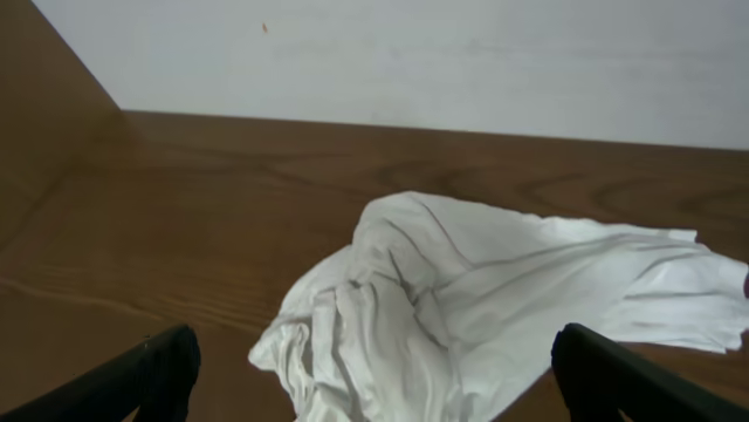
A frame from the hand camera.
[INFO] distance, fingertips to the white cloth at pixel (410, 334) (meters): 0.330
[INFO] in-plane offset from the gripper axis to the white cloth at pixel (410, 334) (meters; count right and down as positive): [0.036, 0.226]
